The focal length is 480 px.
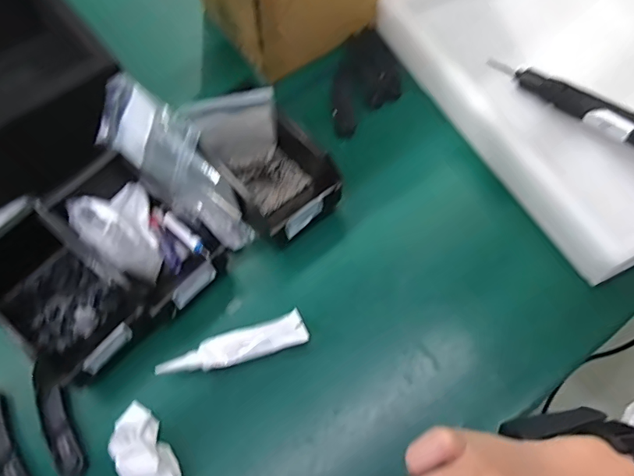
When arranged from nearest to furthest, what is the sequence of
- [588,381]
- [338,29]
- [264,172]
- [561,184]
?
1. [561,184]
2. [264,172]
3. [338,29]
4. [588,381]

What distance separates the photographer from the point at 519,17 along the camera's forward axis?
67.8cm

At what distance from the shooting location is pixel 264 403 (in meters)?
0.476

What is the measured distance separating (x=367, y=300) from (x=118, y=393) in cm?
28.8

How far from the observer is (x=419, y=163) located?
0.623m

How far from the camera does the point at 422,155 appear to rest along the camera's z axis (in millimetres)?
628

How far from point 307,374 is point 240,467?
11.0 cm

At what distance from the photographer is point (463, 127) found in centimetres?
62.1

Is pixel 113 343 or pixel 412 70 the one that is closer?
pixel 113 343

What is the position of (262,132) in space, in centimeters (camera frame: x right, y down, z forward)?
(-6.6, -12.3, 58.9)

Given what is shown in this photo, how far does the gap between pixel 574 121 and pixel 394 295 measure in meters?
0.302

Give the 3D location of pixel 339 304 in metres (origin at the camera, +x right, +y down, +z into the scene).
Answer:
(0.025, 0.075, 0.528)

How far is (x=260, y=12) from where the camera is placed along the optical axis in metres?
0.586

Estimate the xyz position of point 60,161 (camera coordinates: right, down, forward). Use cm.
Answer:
(-34.1, -10.0, 64.9)

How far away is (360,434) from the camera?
45.4 cm

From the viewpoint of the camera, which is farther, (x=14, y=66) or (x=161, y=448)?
(x=14, y=66)

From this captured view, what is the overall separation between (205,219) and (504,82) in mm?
408

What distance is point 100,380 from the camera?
0.500 meters

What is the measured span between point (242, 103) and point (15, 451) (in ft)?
1.379

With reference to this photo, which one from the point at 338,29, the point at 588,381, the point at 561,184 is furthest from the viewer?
the point at 588,381

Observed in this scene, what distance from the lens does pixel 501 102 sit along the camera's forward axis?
23.37 inches

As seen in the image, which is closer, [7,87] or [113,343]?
[113,343]

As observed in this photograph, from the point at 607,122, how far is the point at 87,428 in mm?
659
